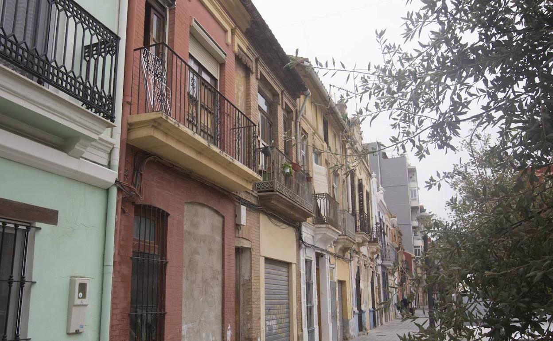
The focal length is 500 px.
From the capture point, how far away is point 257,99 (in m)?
12.3

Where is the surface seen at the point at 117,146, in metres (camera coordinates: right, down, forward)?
(-2.06, -0.31, 6.50)

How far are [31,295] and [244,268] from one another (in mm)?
5924

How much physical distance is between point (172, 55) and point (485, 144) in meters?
6.00

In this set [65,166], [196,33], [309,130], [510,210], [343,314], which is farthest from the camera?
[343,314]

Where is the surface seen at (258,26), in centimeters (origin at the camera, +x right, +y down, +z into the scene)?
(-41, -339, 1190)

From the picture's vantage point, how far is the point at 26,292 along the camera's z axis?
5090 millimetres

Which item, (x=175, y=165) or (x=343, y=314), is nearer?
(x=175, y=165)

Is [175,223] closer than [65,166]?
No

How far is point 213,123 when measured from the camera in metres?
9.06

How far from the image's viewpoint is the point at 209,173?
866cm

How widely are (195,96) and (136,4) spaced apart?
6.62ft

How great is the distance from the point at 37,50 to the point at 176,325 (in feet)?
14.5

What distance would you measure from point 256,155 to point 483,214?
19.6 feet

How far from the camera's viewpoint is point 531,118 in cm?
423

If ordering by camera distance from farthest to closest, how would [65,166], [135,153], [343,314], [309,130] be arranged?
1. [343,314]
2. [309,130]
3. [135,153]
4. [65,166]

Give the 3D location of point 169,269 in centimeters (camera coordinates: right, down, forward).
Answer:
(-162, 150, 761)

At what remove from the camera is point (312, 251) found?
15398mm

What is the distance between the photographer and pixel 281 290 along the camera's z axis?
12.7 meters

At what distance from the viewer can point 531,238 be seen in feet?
14.4

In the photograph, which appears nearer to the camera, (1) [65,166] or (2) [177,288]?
(1) [65,166]

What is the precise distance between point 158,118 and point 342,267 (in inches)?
559

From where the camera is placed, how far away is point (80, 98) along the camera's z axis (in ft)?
17.7
